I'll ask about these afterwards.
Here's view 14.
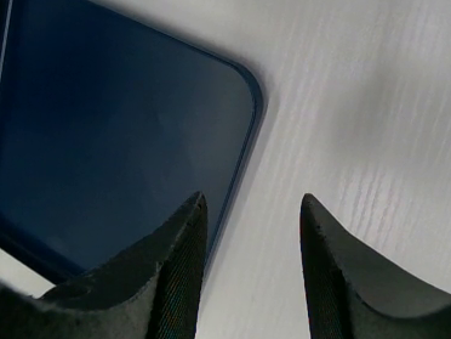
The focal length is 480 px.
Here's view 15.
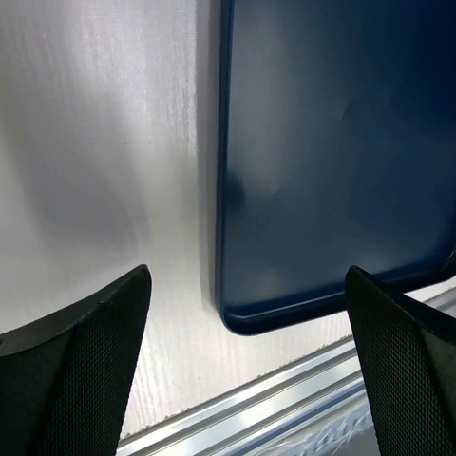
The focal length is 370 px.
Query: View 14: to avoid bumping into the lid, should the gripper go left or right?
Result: right
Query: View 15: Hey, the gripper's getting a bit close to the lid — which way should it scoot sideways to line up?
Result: right
